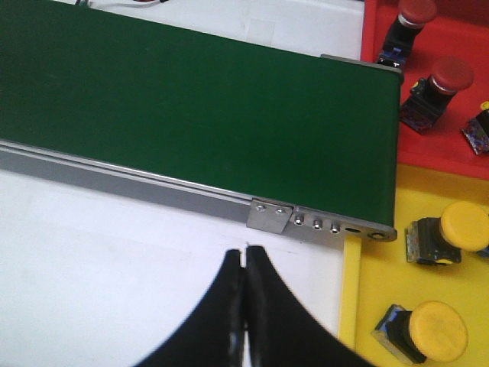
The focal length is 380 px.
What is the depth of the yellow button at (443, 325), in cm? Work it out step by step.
True span: about 3.7 cm
Edge pixels: (419, 350), (457, 312)
Span in pixels = sqrt((457 - 419)^2 + (350 - 312)^2) = 54 px
Distance = focal length * true span / span in pixels = 380 * 3.7 / 54 = 26.0 cm
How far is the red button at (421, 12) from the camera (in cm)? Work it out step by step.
True span: about 3.5 cm
Edge pixels: (400, 12), (436, 12)
Span in pixels = 436 - 400 = 36 px
Distance = focal length * true span / span in pixels = 380 * 3.5 / 36 = 36.9 cm
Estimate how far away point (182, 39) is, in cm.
34.7
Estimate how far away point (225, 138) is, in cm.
30.8
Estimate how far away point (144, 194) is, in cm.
35.8
